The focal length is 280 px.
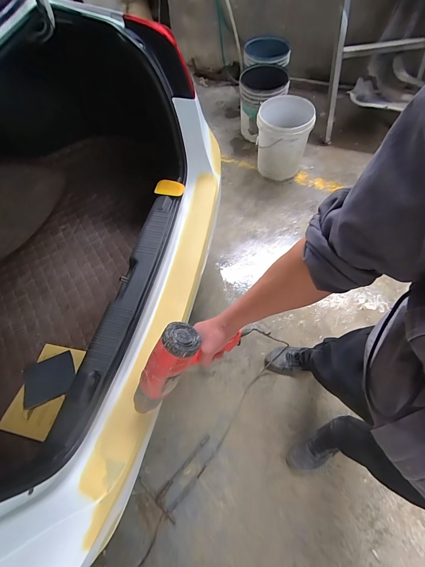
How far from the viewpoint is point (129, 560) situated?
1.00 m

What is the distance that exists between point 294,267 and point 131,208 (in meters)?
0.85

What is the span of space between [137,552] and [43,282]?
1022 mm

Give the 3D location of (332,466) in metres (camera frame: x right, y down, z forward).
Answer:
(0.477, 0.723, 1.107)

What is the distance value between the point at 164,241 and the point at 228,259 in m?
0.80

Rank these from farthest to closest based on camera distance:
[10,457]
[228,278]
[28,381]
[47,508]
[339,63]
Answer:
[339,63] → [228,278] → [28,381] → [10,457] → [47,508]

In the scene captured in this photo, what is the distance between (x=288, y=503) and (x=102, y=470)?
0.83m

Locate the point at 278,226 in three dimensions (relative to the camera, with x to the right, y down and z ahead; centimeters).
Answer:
(39.8, -34.4, 170.5)

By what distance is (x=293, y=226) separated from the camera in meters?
1.69

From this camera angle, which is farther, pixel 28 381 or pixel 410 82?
pixel 410 82

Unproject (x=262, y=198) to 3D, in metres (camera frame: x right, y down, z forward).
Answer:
(0.329, -0.556, 1.848)

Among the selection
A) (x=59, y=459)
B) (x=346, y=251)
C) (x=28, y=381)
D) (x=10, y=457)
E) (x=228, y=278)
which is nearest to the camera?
(x=346, y=251)

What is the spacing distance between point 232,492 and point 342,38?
2.39 metres

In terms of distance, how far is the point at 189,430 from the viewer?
47.48 inches

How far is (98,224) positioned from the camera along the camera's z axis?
106.9 cm

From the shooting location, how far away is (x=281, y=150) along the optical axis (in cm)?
166.5

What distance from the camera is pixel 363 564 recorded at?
0.97 metres

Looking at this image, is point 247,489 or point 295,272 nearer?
point 295,272

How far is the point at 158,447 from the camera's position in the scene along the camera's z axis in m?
1.17

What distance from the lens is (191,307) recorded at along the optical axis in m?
0.95

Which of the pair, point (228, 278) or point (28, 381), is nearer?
point (28, 381)

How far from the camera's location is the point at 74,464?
565mm

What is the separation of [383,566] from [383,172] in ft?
4.43
